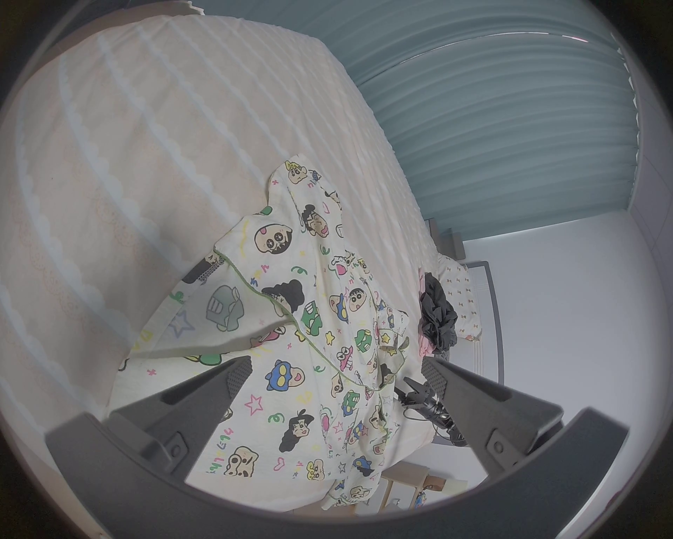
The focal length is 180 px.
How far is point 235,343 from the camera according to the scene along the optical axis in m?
0.16

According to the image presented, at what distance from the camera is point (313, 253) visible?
264 mm

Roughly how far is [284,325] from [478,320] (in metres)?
1.46

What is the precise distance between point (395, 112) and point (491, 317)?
1.61 meters

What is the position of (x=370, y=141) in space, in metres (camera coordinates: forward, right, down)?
(0.625, 0.139, -0.506)

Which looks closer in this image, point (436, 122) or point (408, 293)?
point (408, 293)

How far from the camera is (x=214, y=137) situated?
0.549 feet

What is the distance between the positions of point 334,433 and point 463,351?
131.7cm

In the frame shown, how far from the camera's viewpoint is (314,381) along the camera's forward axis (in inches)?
9.11

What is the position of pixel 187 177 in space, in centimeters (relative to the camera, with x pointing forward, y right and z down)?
(14.3, -15.4, -9.6)

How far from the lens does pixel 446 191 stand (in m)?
1.28

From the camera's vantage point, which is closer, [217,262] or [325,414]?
[217,262]

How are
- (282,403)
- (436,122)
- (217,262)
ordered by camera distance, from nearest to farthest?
(217,262) < (282,403) < (436,122)

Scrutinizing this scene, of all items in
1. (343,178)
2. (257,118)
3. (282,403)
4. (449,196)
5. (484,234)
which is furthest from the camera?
(484,234)

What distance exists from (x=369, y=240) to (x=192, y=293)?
0.39 m

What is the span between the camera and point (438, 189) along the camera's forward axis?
128.5 centimetres

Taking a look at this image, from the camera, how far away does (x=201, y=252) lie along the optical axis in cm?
15.3

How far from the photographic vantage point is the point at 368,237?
0.44m

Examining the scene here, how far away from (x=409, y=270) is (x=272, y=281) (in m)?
0.58

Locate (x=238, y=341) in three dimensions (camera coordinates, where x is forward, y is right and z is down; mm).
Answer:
(164, -99, 73)

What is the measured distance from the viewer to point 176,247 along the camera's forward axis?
0.13 meters

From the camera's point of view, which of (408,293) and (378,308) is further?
(408,293)

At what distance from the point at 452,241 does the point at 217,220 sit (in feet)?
6.41
